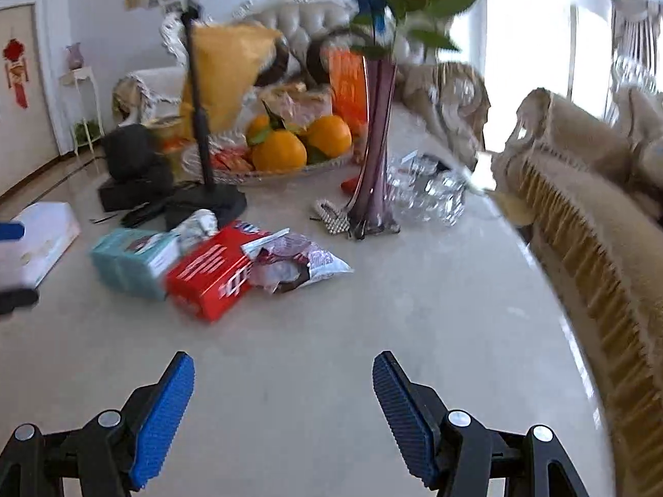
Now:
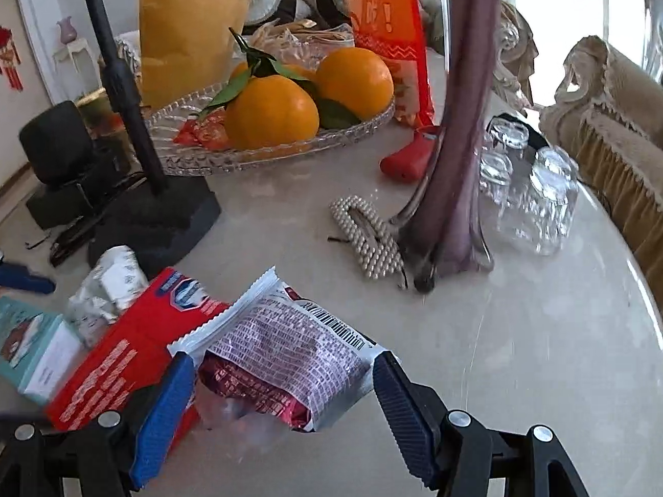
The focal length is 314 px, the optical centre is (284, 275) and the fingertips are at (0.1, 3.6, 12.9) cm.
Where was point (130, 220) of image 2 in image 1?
[192, 205]
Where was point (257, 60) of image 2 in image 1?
[275, 121]
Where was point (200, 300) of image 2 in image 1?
[256, 230]
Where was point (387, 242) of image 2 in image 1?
[341, 219]
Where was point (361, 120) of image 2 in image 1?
[330, 158]
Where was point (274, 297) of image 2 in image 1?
[291, 233]
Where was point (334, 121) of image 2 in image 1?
[315, 158]
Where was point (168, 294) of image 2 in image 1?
[239, 228]
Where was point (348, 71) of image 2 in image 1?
[325, 130]
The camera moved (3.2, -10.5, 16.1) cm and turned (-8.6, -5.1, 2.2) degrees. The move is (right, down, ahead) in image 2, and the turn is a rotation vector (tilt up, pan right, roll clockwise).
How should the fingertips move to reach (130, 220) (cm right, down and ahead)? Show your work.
In image 1: (192, 205)
Lens distortion: too large to triangulate
Estimated depth ≈ 23.2 cm
Right of the camera ≈ -12.7 cm
Down from the camera ≈ -4.5 cm
Offset = (right, down, depth) - fingertips = (-12.7, -4.5, 23.2) - (0.1, 3.6, 12.9) = (-12.8, -8.1, 10.3) cm
If I closed now, would that point be between the fingertips? no
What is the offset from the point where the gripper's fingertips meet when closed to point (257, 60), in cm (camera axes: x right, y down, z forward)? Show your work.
In image 1: (275, 121)
Lens distortion: large, but it mostly cancels out here
With the camera's turn undone = (275, 121) rotated by (8.6, 5.1, -2.2) degrees = (296, 57)
Parallax in x = 296 - 257 = 39 px
Pixels from centre = 296 - 284 = 12 px
Depth = (focal length * move right - pixels from centre * move ahead) / parallax = (314 * 3.2 - 12 * 16.1) / 39 = (1004.8 - 193.2) / 39 = 811.6 / 39 = 20.8 cm
Right of the camera ≈ -2.1 cm
Down from the camera ≈ -17.3 cm
Offset = (right, down, depth) - fingertips = (-2.1, -17.3, 20.8) - (0.1, 3.6, 12.9) = (-2.2, -20.9, 7.9) cm
If I closed now, would that point be between the fingertips? no
